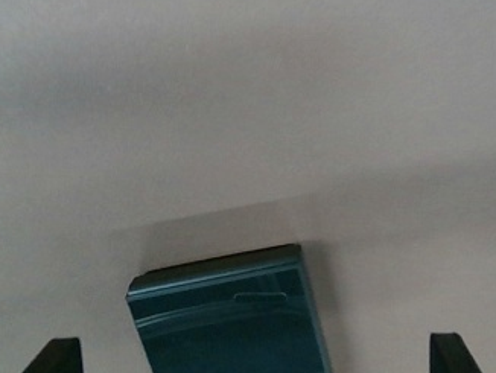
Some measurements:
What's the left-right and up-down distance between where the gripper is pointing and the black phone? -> Left 0.5 inches, then down 1.4 inches
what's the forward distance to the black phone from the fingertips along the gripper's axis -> 2.5 inches
